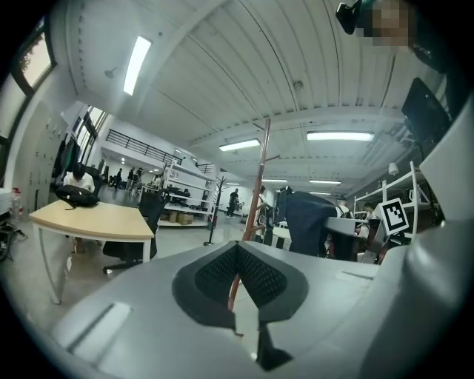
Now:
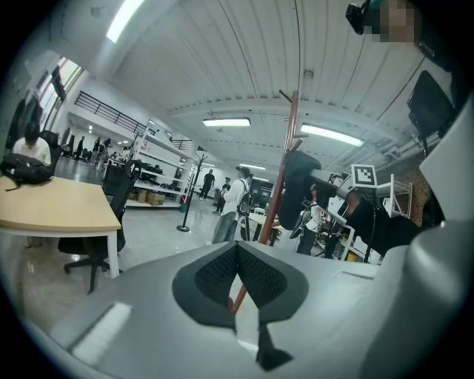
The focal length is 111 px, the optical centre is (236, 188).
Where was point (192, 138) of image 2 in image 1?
[214, 161]
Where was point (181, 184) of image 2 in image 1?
[207, 205]
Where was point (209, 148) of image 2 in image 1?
[231, 169]
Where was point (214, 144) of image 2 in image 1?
[234, 165]
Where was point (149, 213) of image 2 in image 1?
[180, 231]
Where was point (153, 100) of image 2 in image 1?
[175, 134]
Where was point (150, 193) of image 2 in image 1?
[180, 214]
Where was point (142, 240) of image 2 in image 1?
[172, 253]
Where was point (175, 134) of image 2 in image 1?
[200, 159]
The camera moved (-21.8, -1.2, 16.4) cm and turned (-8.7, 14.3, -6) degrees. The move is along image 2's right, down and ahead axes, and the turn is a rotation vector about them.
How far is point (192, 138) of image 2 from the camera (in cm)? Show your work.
Match in image 1: (214, 161)
Lens distortion: small
With the camera's turn undone = (214, 161) rotated by (8.7, -14.3, 6) degrees = (185, 135)
Disparity in x = 185 - 192 = -7 px, too small to triangulate
Depth by eye ≈ 389.4 cm
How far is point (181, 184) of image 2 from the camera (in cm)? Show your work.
Match in image 1: (207, 205)
Lens distortion: small
With the camera's turn undone = (207, 205) rotated by (8.7, -14.3, 6) degrees = (174, 184)
Disparity in x = 174 - 181 = -7 px, too small to triangulate
Depth by eye ≈ 383.9 cm
